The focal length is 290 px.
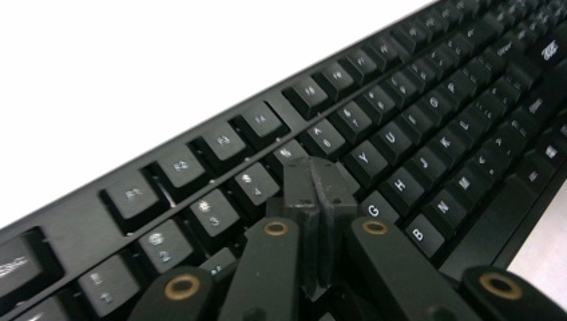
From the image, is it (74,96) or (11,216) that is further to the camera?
(74,96)

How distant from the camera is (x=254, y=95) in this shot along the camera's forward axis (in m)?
0.13

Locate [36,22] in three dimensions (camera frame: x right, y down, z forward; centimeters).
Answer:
(-13.0, -7.3, 15.1)

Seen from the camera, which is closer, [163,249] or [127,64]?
[163,249]

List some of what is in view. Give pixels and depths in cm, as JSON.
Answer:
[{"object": "keyboard", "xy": [401, 134], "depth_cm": 13.6}]

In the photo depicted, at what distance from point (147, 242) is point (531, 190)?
171 mm

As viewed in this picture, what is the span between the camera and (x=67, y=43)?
0.15 meters

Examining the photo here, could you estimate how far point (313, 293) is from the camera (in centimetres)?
8.3

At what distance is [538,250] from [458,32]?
133mm

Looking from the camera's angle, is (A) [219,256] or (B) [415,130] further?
(B) [415,130]

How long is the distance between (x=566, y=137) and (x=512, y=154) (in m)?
0.04

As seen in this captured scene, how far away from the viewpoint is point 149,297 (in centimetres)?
5.2

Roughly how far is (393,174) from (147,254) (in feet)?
0.33

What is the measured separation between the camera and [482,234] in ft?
0.41

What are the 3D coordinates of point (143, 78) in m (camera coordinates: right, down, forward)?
(-0.072, -0.042, 0.149)

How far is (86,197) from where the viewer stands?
99 mm

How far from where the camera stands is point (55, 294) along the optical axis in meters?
0.09

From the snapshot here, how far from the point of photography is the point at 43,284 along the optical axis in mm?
87
